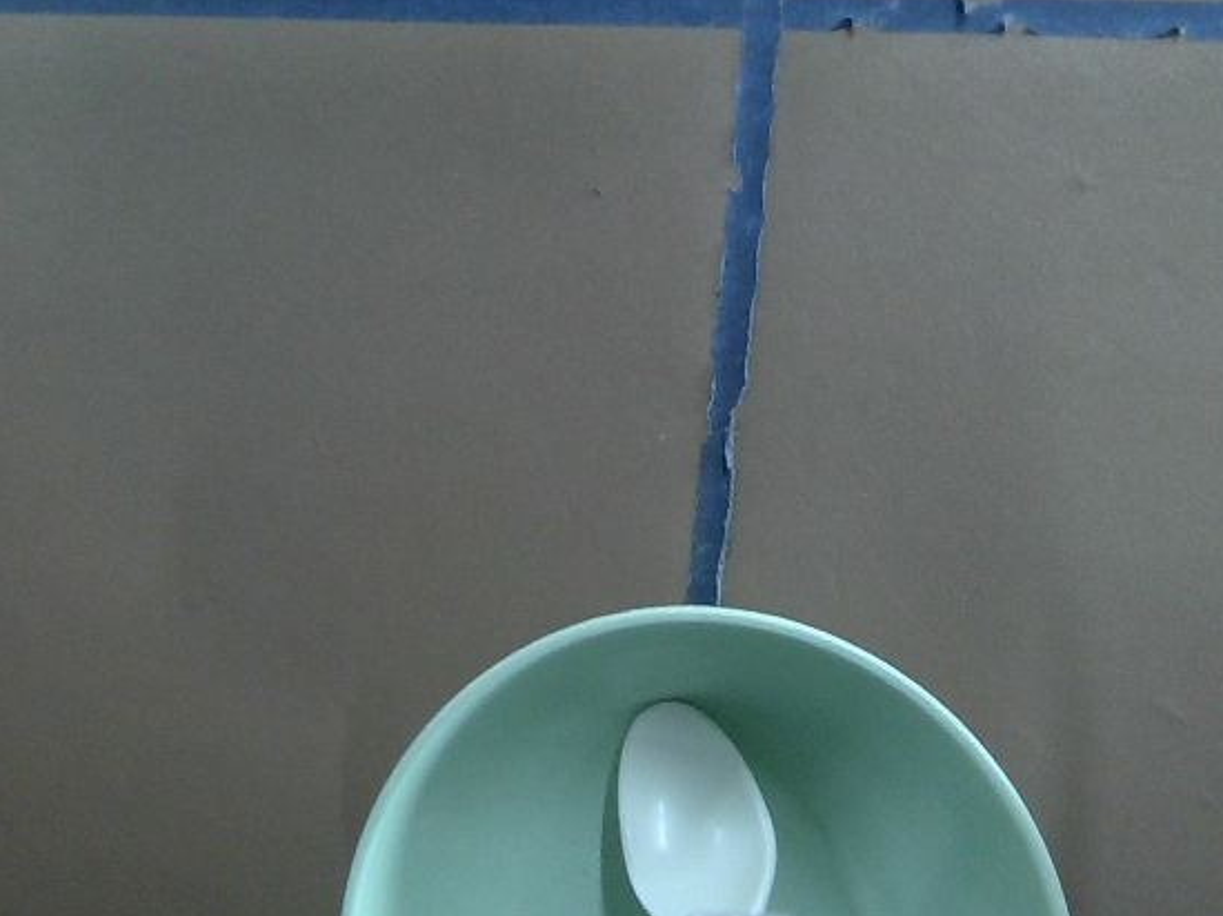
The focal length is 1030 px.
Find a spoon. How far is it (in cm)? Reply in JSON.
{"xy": [697, 828], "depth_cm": 22.5}
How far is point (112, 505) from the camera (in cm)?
27.4
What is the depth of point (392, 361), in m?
0.266
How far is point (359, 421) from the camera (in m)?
0.266
